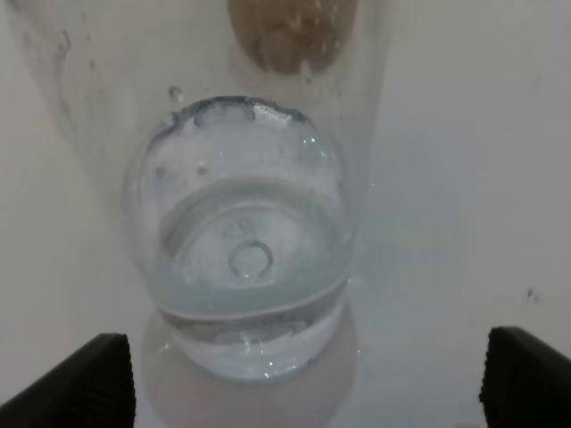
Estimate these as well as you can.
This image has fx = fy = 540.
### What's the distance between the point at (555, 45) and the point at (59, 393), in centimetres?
23.2 cm

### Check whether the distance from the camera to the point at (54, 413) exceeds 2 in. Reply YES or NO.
YES

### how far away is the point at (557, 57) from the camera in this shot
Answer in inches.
8.9 in

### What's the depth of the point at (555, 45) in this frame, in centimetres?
23.3 cm

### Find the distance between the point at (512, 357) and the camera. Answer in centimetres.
10.3 cm

